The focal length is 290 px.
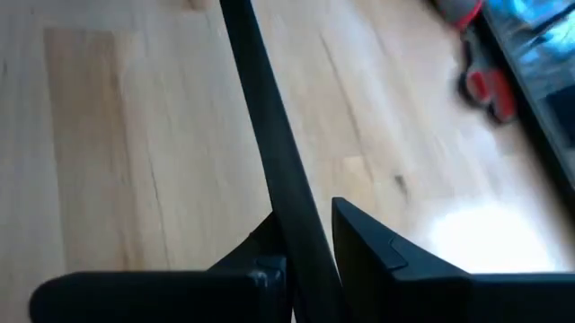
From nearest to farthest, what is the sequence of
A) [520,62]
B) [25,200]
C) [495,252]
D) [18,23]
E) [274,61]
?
[25,200] → [18,23] → [274,61] → [495,252] → [520,62]

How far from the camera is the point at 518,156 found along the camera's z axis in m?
0.294

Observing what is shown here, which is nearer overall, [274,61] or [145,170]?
[145,170]

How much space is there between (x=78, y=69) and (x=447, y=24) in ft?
1.165

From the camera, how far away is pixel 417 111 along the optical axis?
25.0 centimetres

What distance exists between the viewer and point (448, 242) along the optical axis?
213mm

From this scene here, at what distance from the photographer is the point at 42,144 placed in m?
0.128

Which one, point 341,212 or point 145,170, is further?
point 145,170

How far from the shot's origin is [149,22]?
0.171 m

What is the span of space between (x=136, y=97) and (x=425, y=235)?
204 millimetres

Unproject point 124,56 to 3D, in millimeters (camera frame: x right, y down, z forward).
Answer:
(-89, -58, 158)

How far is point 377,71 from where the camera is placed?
9.66 inches

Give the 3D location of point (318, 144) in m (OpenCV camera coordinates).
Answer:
(0.021, -0.013, 0.193)

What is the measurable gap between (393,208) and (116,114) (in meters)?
0.179

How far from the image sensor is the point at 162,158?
5.84 inches

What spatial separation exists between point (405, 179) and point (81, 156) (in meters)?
0.201

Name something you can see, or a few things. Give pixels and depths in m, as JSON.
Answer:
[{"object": "strip", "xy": [287, 202], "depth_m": 0.074}]

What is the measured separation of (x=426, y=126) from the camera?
248mm
